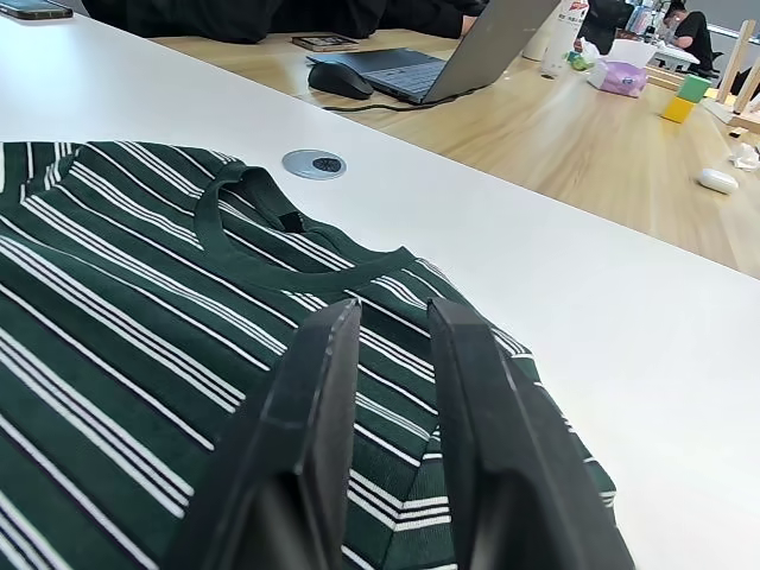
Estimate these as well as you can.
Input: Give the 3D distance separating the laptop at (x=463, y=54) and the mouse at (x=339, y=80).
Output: 18.8 cm
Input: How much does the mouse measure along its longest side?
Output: 9.2 cm
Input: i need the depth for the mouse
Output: 52.8 cm
